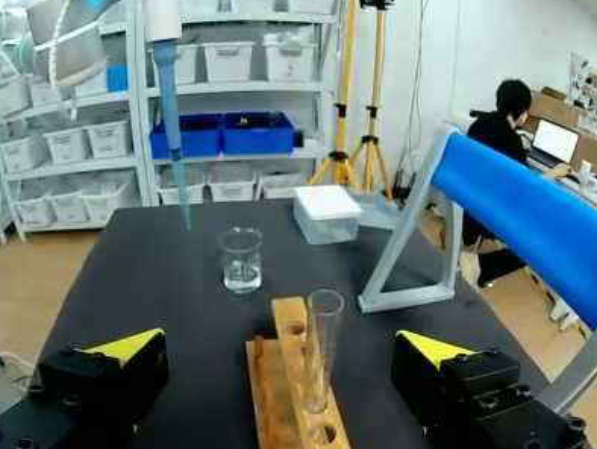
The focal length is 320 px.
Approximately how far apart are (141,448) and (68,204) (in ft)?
6.799

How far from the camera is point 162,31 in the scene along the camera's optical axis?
0.523ft

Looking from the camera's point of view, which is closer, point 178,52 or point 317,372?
point 317,372

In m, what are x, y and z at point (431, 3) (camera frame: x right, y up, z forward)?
(1.129, 1.821, 2.030)

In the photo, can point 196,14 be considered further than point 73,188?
No

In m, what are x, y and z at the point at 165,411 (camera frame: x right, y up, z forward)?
(-0.144, -0.209, 0.289)

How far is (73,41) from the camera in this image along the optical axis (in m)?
0.302

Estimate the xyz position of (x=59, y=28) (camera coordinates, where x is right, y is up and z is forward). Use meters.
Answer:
(-0.289, 0.243, 0.254)

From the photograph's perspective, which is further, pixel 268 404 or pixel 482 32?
pixel 482 32

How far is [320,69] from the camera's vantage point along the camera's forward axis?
2.039 m

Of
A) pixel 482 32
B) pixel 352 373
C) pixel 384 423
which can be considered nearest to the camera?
pixel 384 423

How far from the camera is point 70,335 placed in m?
0.354

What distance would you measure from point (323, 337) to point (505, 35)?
3.453 m

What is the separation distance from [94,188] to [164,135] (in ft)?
2.317

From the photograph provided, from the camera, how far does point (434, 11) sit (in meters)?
2.066

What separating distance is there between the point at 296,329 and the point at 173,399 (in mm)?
166

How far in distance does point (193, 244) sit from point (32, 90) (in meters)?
1.885

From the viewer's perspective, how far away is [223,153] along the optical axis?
71.76 inches

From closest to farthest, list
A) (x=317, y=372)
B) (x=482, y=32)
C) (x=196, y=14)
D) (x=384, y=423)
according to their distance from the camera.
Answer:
(x=317, y=372) → (x=384, y=423) → (x=196, y=14) → (x=482, y=32)

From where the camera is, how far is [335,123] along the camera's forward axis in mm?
2207

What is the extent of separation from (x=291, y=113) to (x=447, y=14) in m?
1.665

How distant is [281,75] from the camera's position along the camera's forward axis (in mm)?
1694

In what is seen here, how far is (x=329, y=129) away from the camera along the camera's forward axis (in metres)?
2.213
